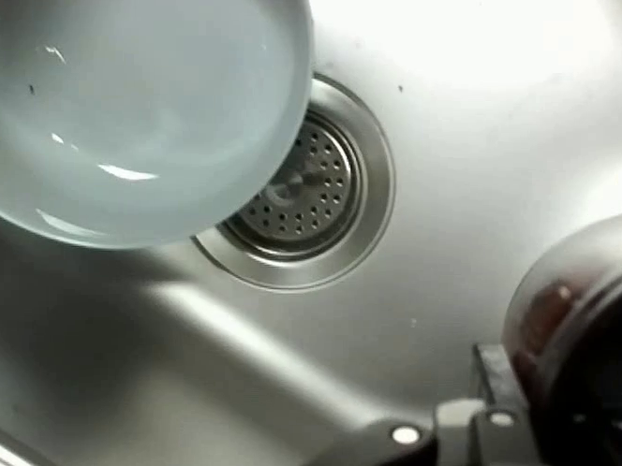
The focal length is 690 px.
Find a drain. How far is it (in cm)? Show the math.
Position in the image: (301, 235)
Edges: (253, 283), (376, 120)
Size in the image = sqrt((376 - 253)^2 + (283 - 120)^2) = 204 px
Actual size ≈ 11.3 cm
Depth = focal length * actual size / size in the image = 690 * 11.3 / 204 = 38.2 cm
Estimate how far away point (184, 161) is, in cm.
37.1
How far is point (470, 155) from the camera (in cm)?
37.1
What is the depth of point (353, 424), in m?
0.408
